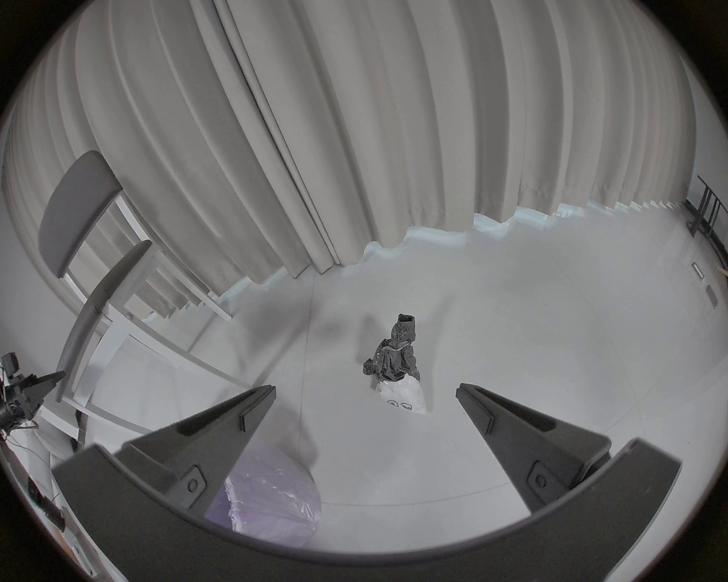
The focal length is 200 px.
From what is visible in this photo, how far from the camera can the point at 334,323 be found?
55.5cm

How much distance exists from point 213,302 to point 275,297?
0.24m

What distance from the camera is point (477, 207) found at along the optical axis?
23.10 inches

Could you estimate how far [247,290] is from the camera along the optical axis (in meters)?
0.80

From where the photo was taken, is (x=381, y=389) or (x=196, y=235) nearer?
(x=381, y=389)

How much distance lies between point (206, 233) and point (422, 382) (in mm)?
908

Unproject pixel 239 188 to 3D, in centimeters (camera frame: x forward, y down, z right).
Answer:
(45.2, -28.9, -34.3)

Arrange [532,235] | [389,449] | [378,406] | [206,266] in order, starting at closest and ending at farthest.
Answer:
[389,449] < [378,406] < [532,235] < [206,266]

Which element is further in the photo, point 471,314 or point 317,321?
point 317,321

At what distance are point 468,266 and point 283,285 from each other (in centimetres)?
66.0

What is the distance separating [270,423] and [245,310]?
461 millimetres

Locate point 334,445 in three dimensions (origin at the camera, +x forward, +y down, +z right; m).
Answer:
(0.347, 0.321, -0.059)

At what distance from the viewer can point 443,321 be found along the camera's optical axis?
461 millimetres

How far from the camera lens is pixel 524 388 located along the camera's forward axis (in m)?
0.30

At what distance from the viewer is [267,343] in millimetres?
575

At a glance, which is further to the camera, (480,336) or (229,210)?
(229,210)

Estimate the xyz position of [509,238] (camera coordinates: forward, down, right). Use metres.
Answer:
(0.571, -0.186, 0.505)

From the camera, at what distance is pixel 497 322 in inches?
16.27

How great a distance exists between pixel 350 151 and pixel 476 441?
713 mm

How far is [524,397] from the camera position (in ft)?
0.96

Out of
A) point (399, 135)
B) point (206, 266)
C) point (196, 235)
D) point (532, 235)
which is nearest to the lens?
point (399, 135)

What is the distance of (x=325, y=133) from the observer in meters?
0.40

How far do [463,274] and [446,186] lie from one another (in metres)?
0.26
